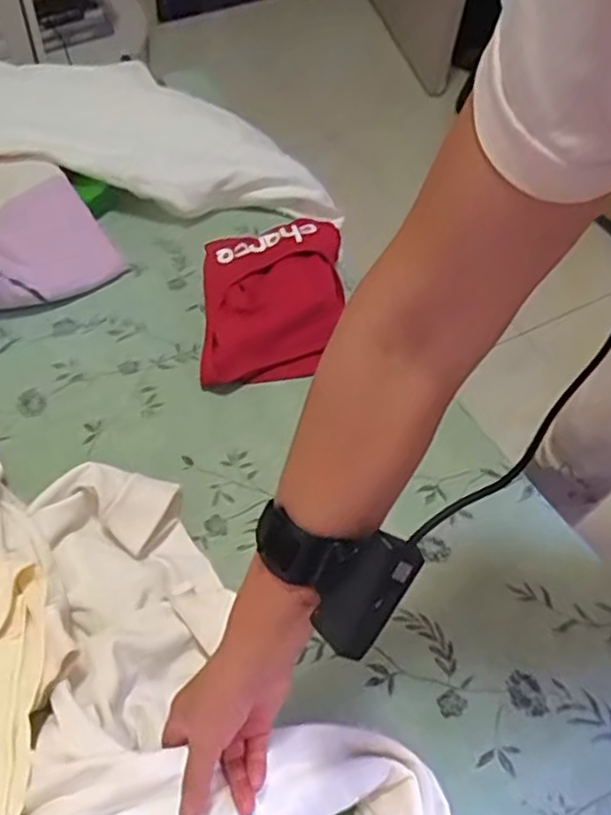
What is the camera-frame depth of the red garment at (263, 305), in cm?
85.7
